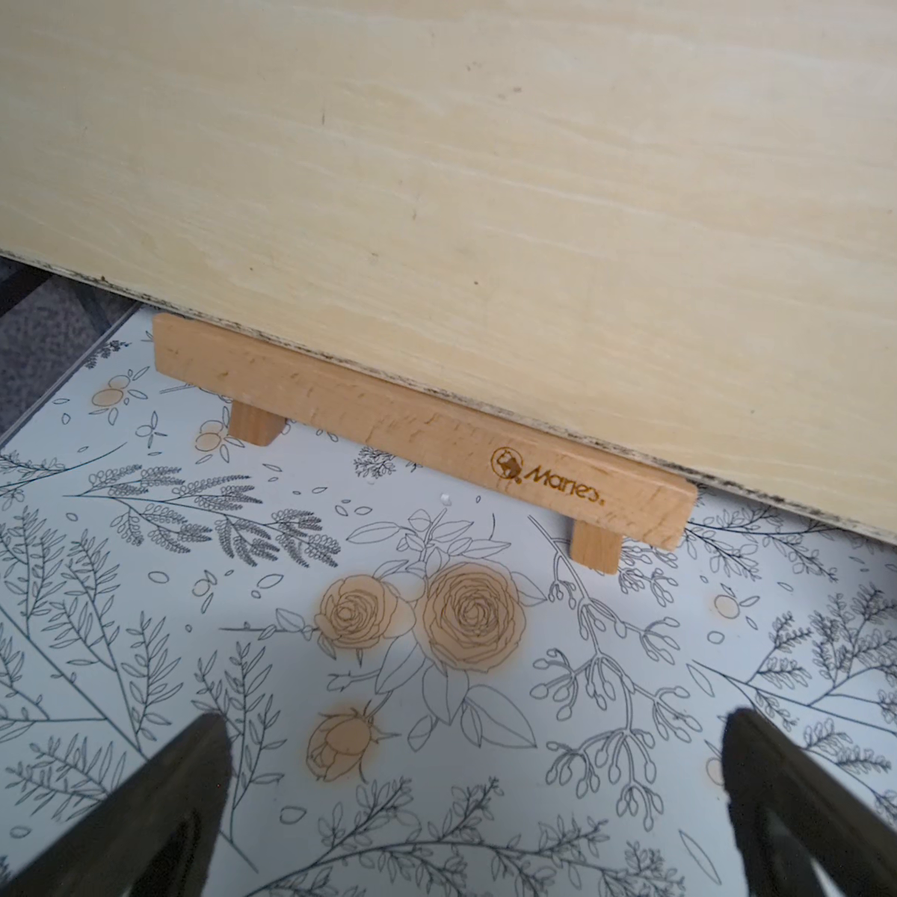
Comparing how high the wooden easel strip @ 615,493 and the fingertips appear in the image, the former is higher.
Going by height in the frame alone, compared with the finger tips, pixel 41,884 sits lower.
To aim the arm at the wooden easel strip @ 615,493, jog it 4 centimetres to the right and 1 centimetre up.
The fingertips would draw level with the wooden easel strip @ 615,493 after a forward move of 7 centimetres.
